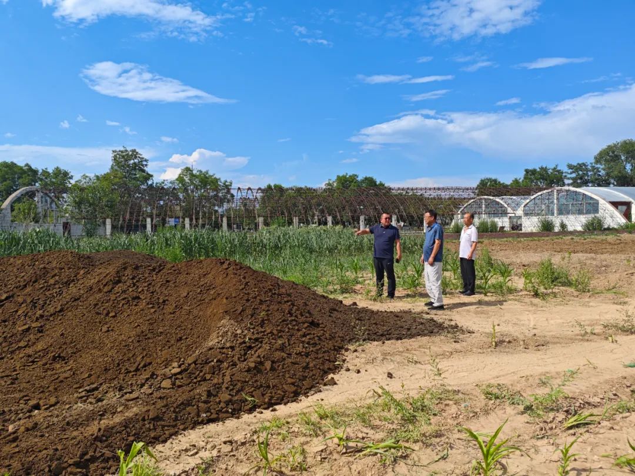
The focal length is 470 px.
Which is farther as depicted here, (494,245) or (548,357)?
(494,245)

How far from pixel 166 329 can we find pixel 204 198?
24.3 meters

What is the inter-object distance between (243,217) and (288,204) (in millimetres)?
3309

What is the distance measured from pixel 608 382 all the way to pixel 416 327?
2.36 metres

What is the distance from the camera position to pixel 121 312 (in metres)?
5.54

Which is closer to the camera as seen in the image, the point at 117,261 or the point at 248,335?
the point at 248,335

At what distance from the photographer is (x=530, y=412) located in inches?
147

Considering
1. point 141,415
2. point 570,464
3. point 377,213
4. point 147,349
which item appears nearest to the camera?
point 570,464

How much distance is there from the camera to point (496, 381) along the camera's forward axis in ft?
14.5

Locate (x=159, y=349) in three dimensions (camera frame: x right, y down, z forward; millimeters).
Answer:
(-1617, 1137, 4773)

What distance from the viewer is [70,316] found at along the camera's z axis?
5.52 metres

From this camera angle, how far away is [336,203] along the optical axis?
33.2 m

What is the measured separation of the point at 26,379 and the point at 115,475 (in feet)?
6.48

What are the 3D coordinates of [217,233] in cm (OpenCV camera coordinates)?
(-345, -17, 1619)

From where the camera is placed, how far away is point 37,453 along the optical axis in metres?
3.12

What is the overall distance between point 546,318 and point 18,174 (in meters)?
55.5

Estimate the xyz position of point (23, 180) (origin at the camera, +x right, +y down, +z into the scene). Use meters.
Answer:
(-30.23, -5.90, 48.16)

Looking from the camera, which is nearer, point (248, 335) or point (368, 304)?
point (248, 335)

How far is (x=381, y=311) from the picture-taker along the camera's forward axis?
7.08 meters

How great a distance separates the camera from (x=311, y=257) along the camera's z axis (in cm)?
1362

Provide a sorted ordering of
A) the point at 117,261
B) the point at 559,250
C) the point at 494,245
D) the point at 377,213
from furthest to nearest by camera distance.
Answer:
the point at 377,213
the point at 494,245
the point at 559,250
the point at 117,261

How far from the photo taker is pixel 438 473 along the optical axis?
9.59 feet

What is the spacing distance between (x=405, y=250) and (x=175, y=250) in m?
8.48
